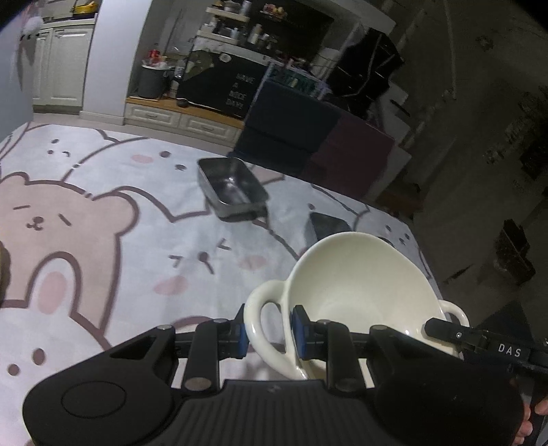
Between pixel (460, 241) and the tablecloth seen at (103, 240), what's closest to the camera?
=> the tablecloth seen at (103, 240)
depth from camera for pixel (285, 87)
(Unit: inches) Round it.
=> around 37 in
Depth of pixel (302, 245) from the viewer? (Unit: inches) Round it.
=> around 19 in
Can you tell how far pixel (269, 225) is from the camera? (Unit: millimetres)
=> around 485 mm
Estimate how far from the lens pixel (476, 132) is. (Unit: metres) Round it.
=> around 2.03 m
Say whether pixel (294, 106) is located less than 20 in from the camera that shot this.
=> no
